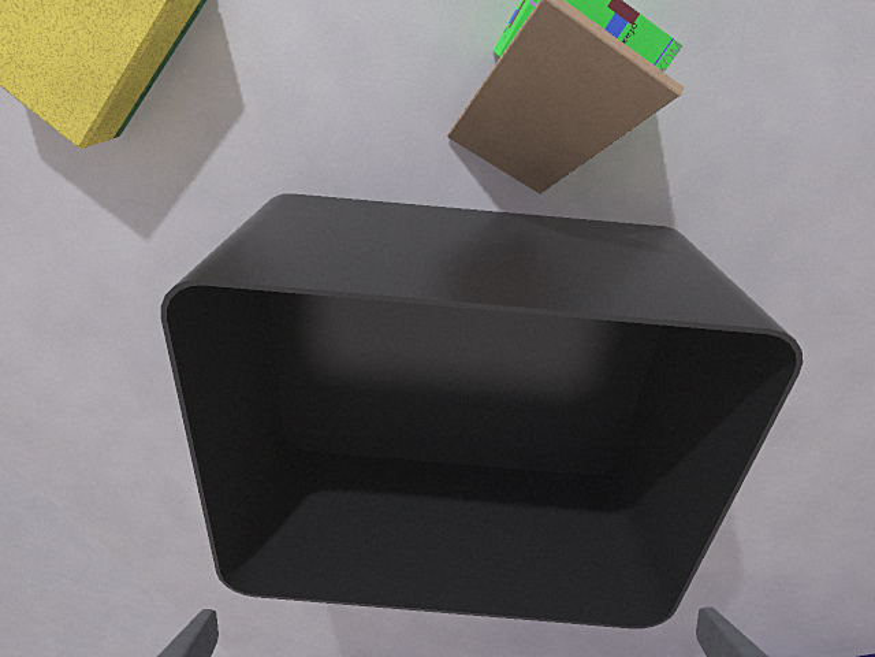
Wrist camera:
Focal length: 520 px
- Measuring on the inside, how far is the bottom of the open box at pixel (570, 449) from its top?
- Around 119 millimetres.
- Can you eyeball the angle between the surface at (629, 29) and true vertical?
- Around 90°.
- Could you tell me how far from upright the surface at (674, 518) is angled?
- Around 0°.
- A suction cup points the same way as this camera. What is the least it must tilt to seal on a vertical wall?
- Around 60°.
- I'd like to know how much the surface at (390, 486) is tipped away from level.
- Around 90°.
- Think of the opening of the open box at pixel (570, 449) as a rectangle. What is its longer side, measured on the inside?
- Around 256 millimetres.
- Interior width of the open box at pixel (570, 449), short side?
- Around 199 millimetres.
